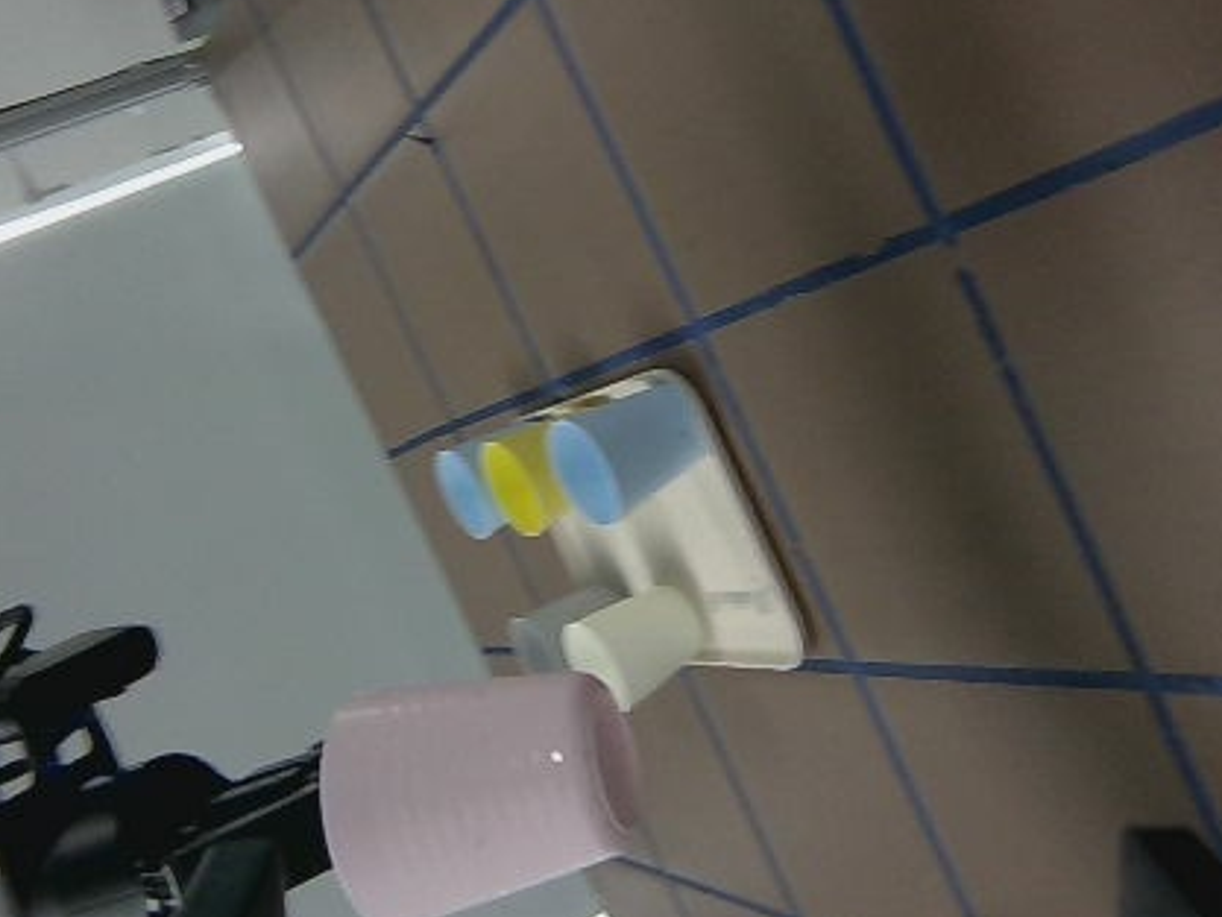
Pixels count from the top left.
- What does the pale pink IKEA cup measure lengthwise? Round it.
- 4 inches
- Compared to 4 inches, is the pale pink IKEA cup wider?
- No
